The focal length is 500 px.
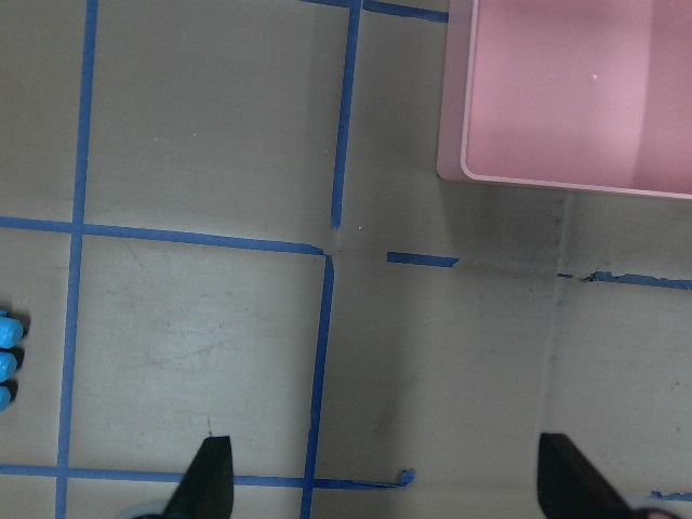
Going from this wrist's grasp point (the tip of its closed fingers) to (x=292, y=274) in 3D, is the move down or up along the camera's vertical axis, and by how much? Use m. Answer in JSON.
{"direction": "up", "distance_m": 0.045}

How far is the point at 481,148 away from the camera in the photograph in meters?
0.502

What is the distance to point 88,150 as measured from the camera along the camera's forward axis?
46.5 cm

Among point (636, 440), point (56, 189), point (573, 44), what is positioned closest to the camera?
point (56, 189)

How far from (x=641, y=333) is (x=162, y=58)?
0.561 meters

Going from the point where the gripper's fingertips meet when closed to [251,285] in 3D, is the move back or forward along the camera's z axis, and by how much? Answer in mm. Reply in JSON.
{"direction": "forward", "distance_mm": 331}

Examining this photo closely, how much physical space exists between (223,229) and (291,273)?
7.8cm

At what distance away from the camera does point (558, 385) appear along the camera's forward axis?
0.535m

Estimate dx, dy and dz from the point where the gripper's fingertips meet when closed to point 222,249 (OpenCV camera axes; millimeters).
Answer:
(-135, -69, 325)

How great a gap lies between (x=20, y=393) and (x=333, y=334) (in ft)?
0.997

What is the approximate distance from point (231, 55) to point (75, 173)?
0.183 m

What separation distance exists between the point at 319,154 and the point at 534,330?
288 mm

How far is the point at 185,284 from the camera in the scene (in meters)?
0.485

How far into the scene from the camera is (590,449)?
21.45 inches

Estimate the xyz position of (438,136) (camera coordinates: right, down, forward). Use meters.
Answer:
(0.089, -0.124, 0.498)

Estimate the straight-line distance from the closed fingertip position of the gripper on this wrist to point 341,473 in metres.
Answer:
0.391

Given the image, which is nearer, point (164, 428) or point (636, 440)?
point (164, 428)

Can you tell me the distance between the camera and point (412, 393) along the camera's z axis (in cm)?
51.8

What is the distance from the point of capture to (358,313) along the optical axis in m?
0.505

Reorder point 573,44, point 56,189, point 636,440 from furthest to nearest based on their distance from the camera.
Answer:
1. point 636,440
2. point 573,44
3. point 56,189

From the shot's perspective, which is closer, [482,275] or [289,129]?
[289,129]

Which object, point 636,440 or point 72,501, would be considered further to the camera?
point 636,440

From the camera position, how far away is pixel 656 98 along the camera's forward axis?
51.6 cm

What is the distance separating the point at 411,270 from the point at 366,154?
12.5 centimetres

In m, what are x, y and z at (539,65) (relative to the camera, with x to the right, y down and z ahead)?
(0.190, -0.196, 0.501)

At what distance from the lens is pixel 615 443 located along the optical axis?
54.8 centimetres

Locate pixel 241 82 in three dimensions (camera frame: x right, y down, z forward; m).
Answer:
(-0.101, -0.169, 0.475)
